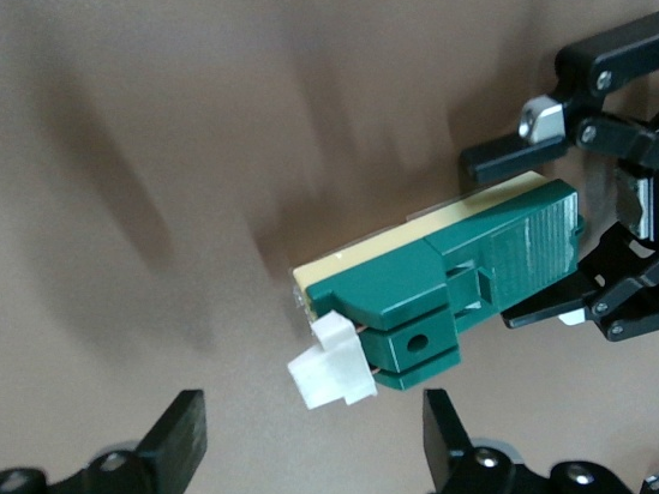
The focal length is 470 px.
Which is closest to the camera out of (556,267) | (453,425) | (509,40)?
(453,425)

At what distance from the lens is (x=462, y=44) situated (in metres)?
0.17

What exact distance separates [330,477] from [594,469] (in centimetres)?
18.6

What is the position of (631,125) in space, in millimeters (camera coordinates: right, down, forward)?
(111, -45, 165)

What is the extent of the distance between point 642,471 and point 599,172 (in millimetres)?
302

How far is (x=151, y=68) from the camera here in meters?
0.15

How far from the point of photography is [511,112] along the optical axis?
0.637ft

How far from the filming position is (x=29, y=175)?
151mm

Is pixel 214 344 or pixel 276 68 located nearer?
pixel 276 68

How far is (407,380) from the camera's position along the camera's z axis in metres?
0.18

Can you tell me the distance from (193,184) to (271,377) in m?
0.10

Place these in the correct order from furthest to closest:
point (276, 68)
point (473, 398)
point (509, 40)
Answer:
point (473, 398) → point (509, 40) → point (276, 68)

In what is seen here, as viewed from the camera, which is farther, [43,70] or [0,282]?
[0,282]

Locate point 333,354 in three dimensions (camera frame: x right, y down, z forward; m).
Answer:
(0.001, 0.037, 0.162)

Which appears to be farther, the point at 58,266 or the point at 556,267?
the point at 556,267

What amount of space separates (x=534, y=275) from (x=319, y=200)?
0.321ft

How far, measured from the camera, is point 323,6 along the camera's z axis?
155 mm

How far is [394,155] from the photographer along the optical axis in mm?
186

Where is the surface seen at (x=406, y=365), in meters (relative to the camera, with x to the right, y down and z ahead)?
(0.029, 0.044, 0.172)

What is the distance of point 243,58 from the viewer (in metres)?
0.15

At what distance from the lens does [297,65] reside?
16.0 cm

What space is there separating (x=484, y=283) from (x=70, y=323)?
6.29 inches

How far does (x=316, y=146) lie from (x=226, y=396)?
0.12 m
